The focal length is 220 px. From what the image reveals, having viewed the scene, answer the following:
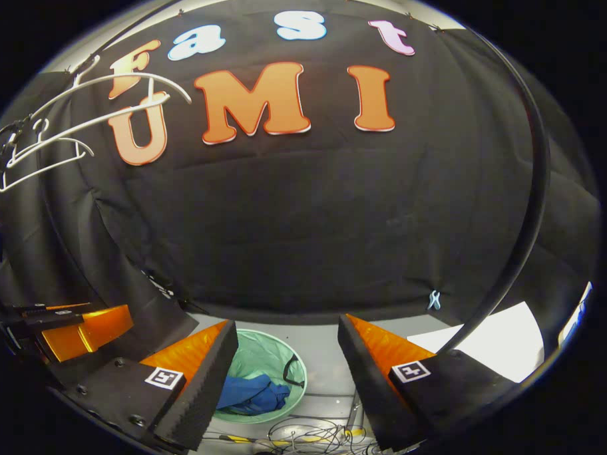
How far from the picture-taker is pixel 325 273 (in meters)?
0.943

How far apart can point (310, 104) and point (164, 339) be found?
136.2 centimetres

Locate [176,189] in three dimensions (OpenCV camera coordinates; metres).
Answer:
(-0.480, -0.171, 0.706)

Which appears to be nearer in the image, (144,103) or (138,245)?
(144,103)

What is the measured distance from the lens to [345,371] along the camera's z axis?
2.800 ft

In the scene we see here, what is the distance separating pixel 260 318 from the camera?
1.116 m

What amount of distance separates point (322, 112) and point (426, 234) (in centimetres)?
71.2

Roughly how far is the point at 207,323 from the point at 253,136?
114.3cm

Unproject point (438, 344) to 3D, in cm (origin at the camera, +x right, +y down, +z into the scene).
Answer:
(82.9, 76.1, 89.3)

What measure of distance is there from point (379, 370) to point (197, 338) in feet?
0.349

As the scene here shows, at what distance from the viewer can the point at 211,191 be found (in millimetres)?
727

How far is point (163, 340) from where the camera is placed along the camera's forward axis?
0.787 m

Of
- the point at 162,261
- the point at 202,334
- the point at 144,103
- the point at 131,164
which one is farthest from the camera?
the point at 162,261

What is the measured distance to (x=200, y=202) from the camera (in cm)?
74.4

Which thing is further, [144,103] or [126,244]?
[126,244]

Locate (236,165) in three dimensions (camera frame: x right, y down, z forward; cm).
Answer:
(-22.7, -24.4, 68.8)

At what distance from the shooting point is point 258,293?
3.278 feet

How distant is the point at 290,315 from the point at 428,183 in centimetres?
101.4

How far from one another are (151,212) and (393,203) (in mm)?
991

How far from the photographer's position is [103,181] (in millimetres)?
583

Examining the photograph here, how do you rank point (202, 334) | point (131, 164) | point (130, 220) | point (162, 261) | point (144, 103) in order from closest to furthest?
point (202, 334)
point (144, 103)
point (131, 164)
point (130, 220)
point (162, 261)

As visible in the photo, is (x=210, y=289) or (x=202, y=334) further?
(x=210, y=289)

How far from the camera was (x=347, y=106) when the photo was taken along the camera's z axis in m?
0.604
